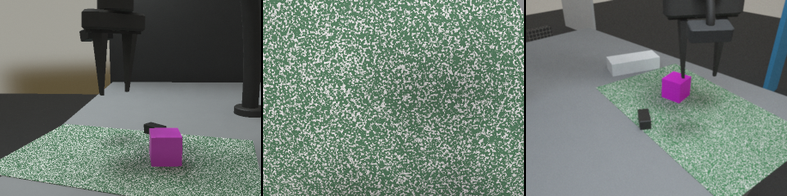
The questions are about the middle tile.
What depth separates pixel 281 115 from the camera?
9.49 inches

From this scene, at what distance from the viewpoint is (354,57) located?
0.737 feet

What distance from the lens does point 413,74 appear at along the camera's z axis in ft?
0.736

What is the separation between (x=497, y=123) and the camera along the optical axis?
0.229 m

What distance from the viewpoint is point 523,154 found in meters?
0.233

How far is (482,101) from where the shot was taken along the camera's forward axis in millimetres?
225
